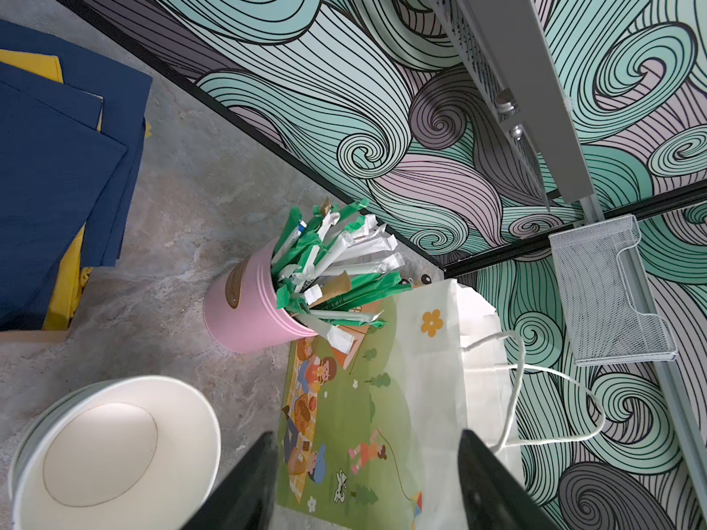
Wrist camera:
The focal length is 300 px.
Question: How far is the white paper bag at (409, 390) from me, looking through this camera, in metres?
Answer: about 0.273 metres

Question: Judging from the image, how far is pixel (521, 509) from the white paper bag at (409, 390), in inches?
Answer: about 8.8 inches

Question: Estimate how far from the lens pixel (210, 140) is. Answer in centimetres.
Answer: about 44.6 centimetres

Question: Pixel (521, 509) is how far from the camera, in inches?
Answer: about 2.3 inches

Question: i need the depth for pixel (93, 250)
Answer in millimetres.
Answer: about 265 millimetres

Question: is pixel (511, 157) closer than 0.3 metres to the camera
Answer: no

